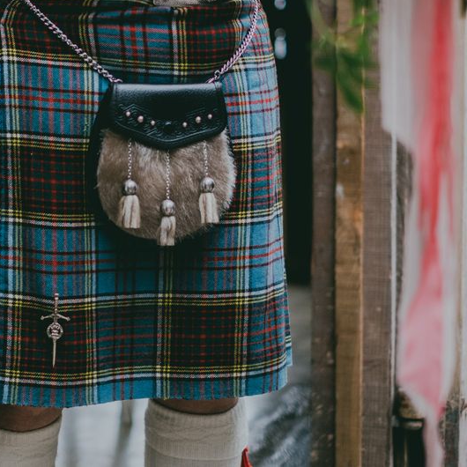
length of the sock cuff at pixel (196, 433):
0.14 m
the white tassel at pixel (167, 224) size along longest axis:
0.06 m
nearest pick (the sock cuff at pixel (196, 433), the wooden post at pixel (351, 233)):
The sock cuff
